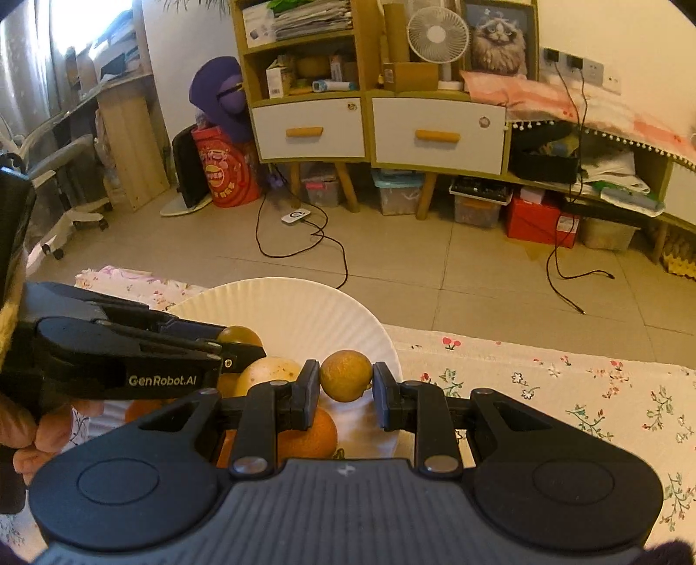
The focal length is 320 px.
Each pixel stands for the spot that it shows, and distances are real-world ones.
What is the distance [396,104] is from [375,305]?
20.93 inches

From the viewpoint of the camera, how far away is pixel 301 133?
88.0cm

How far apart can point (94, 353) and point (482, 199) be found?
942 mm

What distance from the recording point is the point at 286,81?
831mm

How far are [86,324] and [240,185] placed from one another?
1182 millimetres

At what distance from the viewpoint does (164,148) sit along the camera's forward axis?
149.0 centimetres

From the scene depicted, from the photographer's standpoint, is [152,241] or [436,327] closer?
[436,327]

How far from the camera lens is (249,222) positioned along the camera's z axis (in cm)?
108.8

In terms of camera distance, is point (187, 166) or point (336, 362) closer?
point (336, 362)

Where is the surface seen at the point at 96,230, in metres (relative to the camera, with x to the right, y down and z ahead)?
(-1.344, -0.350, 1.345)

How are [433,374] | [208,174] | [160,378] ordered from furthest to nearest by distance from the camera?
[208,174]
[433,374]
[160,378]

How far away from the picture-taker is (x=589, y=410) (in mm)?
167

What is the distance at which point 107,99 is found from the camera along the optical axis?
102.4 centimetres

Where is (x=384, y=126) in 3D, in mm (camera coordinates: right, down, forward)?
(107, -462, 796)

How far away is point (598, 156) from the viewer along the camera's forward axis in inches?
25.35

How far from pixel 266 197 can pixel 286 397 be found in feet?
4.023

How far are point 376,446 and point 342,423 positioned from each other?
1.12 inches

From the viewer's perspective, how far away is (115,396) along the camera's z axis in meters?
0.094

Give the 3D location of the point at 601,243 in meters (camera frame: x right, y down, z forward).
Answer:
(0.805, -0.165, 0.771)

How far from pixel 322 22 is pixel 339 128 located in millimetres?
326

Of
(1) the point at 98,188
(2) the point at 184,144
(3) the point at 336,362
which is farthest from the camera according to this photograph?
(1) the point at 98,188

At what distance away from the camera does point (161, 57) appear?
1051 millimetres

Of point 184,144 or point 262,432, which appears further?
point 184,144
